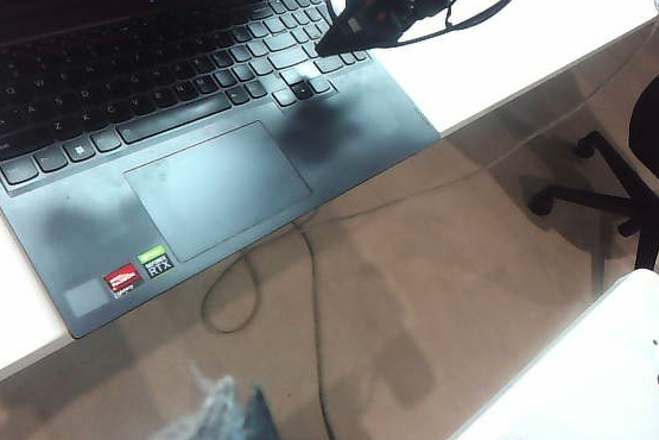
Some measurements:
Q1. Distance, please: fingertips to the laptop near (113, 55). (in centimeters)
A1. 37.2 cm

Q2. Determine how far the end effector tips are from the touchpad. (in centimeters)
A2. 29.8 cm

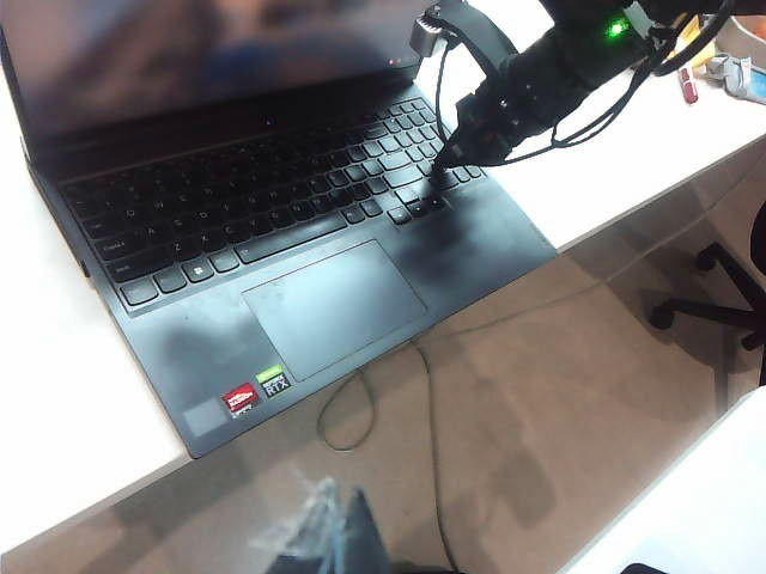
Q3. Distance, please: fingertips to the laptop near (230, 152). (in centimeters)
A3. 39.1 cm

Q4. Determine how far the end effector tips are from the touchpad. (in centimeters)
A4. 29.9 cm

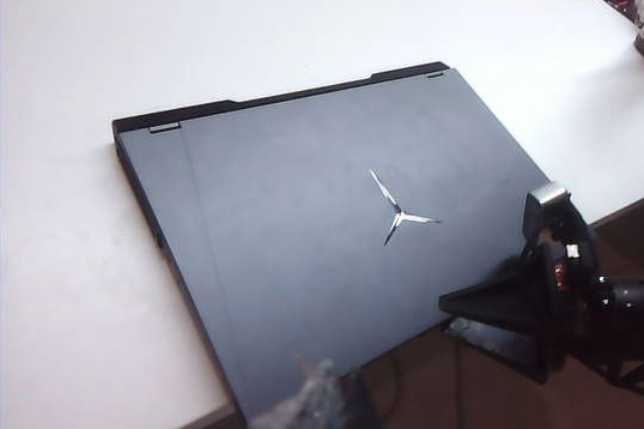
Q5. Distance, please: fingertips to the small three-pointed emblem. (in centimeters)
A5. 37.6 cm

Q6. Determine how far the end effector tips are from the laptop. (in centimeters)
A6. 35.1 cm

